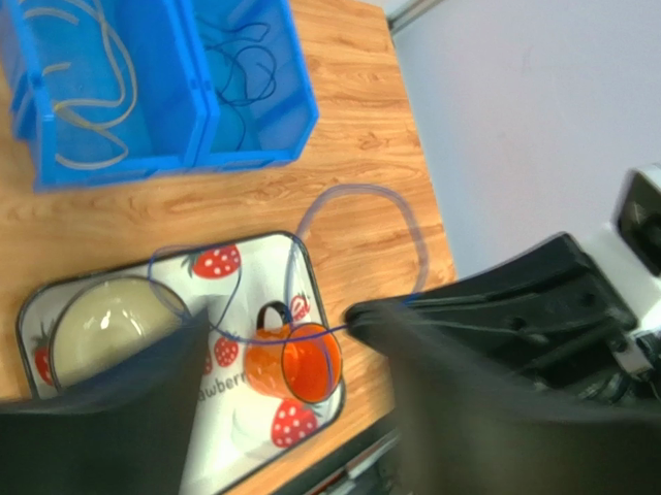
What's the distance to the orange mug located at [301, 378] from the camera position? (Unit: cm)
51.7cm.

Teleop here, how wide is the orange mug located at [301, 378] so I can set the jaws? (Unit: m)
0.106m.

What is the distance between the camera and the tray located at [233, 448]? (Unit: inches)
20.1in.

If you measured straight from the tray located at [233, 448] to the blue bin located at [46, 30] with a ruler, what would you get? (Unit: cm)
49.9cm.

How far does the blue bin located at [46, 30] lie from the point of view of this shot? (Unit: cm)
46.4cm.

